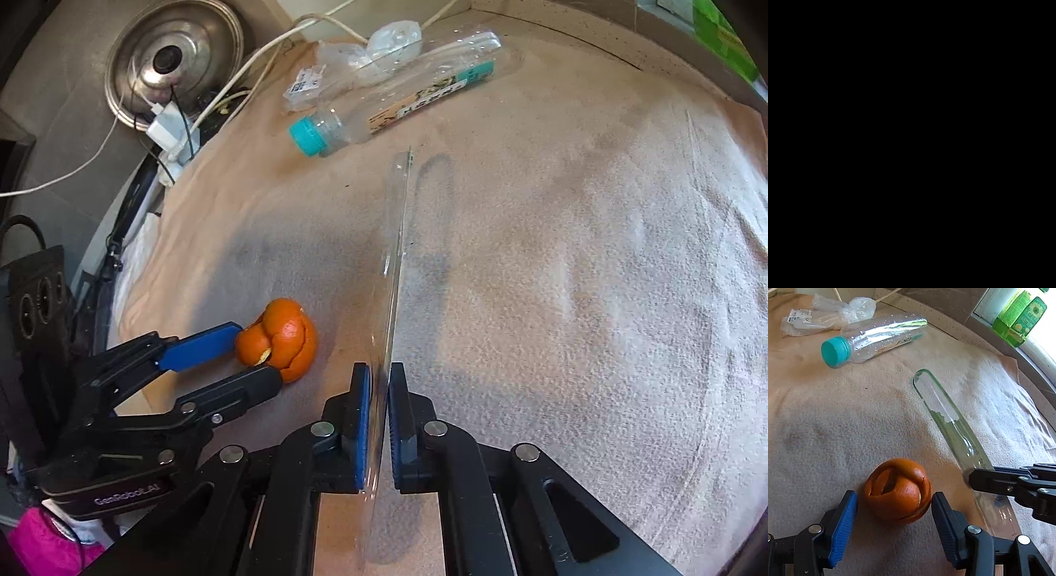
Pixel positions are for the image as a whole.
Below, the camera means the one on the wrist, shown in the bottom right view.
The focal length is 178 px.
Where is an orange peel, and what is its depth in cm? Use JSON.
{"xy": [897, 491], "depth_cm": 10.3}
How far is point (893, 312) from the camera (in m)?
0.35
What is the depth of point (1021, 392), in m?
0.32
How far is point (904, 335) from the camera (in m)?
0.21
